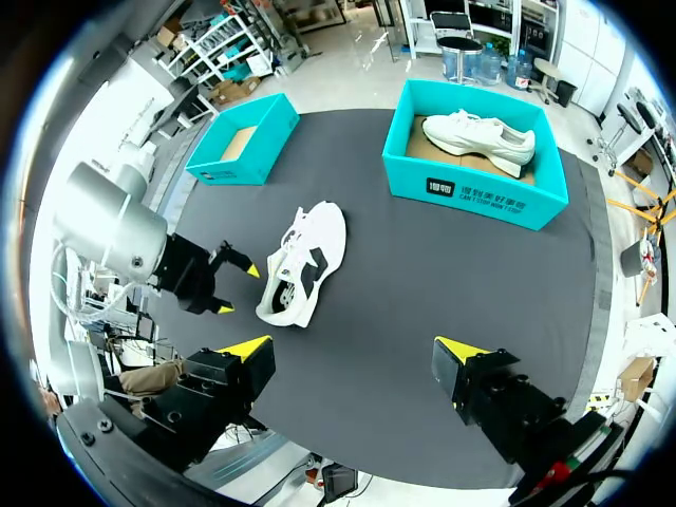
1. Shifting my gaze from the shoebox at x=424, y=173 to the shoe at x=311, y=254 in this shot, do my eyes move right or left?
left
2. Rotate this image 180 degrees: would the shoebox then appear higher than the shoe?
no
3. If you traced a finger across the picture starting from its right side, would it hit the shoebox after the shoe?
no
